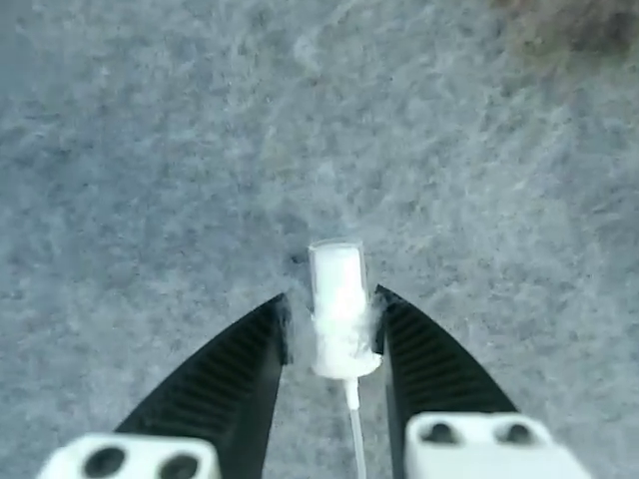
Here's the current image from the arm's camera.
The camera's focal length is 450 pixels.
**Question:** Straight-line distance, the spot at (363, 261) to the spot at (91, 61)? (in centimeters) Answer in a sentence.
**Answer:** The direct distance between the spot at (363, 261) and the spot at (91, 61) works out to 11.0 centimeters.

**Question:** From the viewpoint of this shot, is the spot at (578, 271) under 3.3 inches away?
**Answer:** no

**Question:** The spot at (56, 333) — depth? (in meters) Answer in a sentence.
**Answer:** From the lens, the spot at (56, 333) is about 0.170 meters away.

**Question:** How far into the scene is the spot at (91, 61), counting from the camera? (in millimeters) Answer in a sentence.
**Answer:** The depth of the spot at (91, 61) is 146 millimeters.

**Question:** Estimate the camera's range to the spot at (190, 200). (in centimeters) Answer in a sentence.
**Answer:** The spot at (190, 200) sits 15.3 centimeters from the camera.

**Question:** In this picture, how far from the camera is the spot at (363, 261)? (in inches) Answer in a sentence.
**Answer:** The spot at (363, 261) lies at roughly 6.0 inches from the camera.

